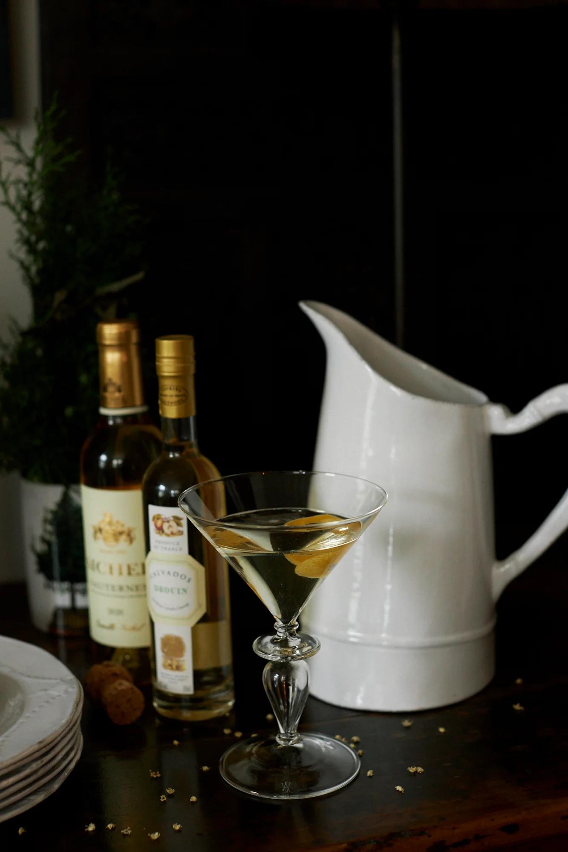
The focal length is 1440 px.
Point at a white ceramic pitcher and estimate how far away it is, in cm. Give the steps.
Pixel: (423, 526)
Opposite edges: (406, 352), (416, 707)
Size in pixels = √((416 - 406)² + (707 - 352)²) = 355 px
True size ≈ 22.2 cm
Distance from the camera = focal length · true size / size in pixels = 1440 · 22.2 / 355 = 90.1 cm
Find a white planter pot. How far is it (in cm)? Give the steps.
Pixel: (51, 552)
Opposite edges: (46, 485), (51, 625)
Size in pixels = √((51 - 46)² + (625 - 485)²) = 140 px
True size ≈ 10.1 cm
Distance from the camera = focal length · true size / size in pixels = 1440 · 10.1 / 140 = 103.9 cm
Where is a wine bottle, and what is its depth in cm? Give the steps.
Pixel: (183, 556)
Opposite edges: (170, 338), (194, 720)
Size in pixels = √((194 - 170)² + (720 - 338)²) = 383 px
True size ≈ 24.1 cm
Distance from the camera = focal length · true size / size in pixels = 1440 · 24.1 / 383 = 90.6 cm
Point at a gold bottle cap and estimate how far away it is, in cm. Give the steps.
Pixel: (120, 367)
Opposite edges: (117, 319), (123, 413)
Size in pixels = √((123 - 117)² + (413 - 319)²) = 94 px
True size ≈ 6.1 cm
Distance from the camera = focal length · true size / size in pixels = 1440 · 6.1 / 94 = 93.4 cm
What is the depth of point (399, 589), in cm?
89.7
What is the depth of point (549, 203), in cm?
124.1
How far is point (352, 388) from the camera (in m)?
0.909
